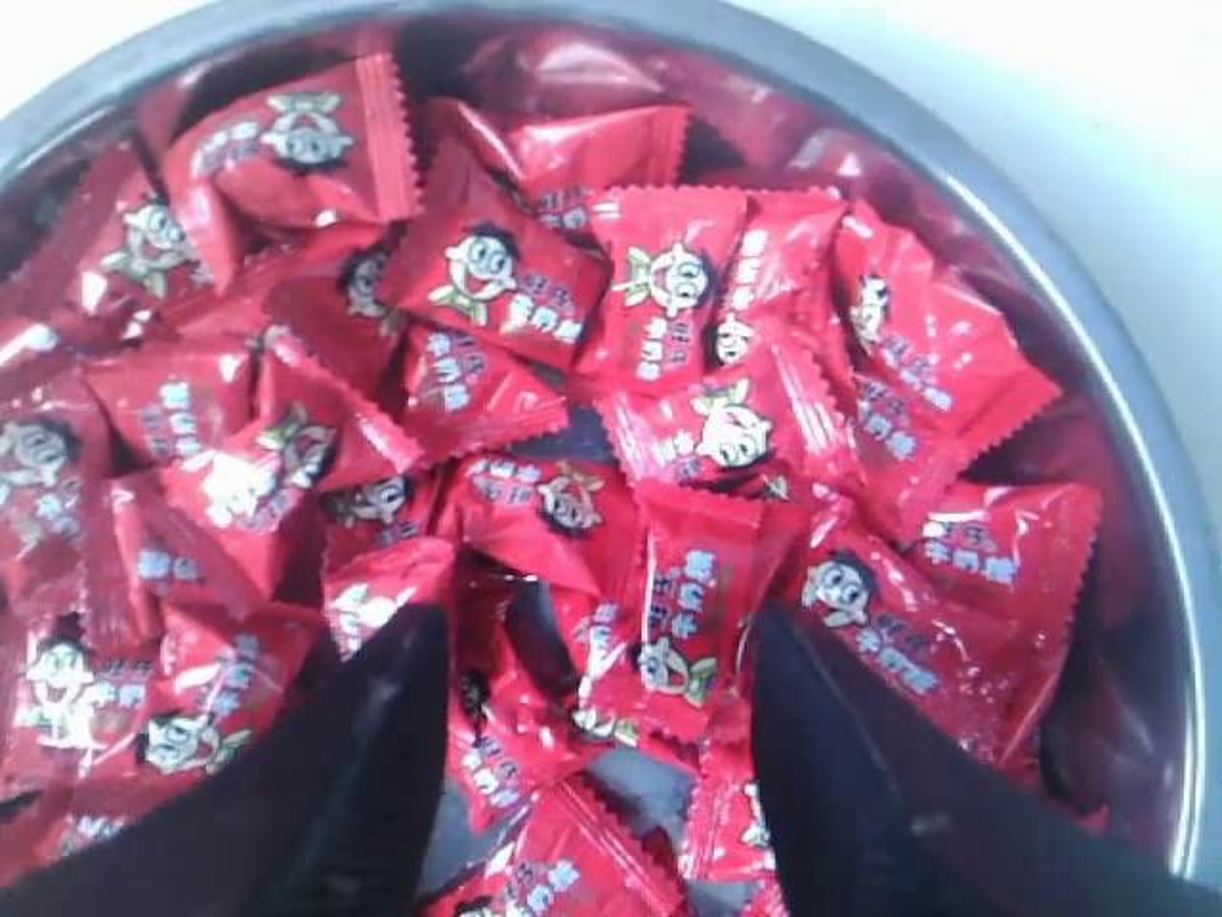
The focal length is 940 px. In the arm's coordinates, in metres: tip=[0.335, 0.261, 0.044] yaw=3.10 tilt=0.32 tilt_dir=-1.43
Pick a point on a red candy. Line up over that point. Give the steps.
Red candy: at (308, 153)
Where the gripper would land: (614, 590)
Error right in the image ≈ -0.048 m
Error up in the image ≈ 0.070 m
Image right, in the arm's axes = (cos(yaw), sin(yaw)) = (cos(3.10), sin(3.10)) = (-0.999, 0.042)
Image up, in the arm's axes = (-sin(yaw), cos(yaw)) = (-0.042, -0.999)
Move = error right * image right + error up * image up = -0.048 * (-0.999, 0.042) + 0.070 * (-0.042, -0.999) = (0.045, -0.072) m
Goal = tip + move = (0.335, 0.261) + (0.045, -0.072) = (0.380, 0.189) m
Distance to move = sqrt(0.045^2 + (-0.072)^2) = 0.085 m
Lined up already (within 0.02 m)? 0.085 >= 0.02, so no
